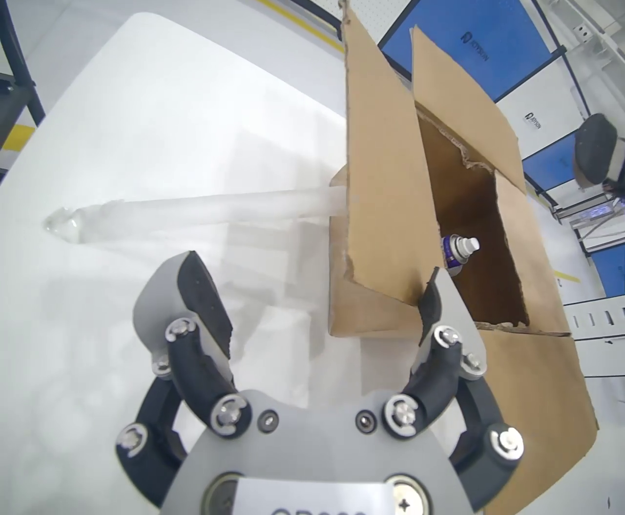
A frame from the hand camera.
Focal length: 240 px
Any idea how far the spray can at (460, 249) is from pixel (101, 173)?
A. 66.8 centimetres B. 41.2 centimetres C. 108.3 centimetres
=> B. 41.2 centimetres
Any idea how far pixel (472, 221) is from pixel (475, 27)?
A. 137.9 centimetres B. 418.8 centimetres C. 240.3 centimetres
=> C. 240.3 centimetres
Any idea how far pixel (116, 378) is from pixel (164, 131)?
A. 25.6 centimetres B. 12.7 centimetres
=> A. 25.6 centimetres
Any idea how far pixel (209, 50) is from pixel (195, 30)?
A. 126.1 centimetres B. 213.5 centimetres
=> A. 126.1 centimetres
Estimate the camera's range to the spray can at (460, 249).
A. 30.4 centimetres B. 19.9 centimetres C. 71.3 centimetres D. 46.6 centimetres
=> A. 30.4 centimetres
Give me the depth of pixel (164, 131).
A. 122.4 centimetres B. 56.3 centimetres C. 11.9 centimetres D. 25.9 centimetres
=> D. 25.9 centimetres
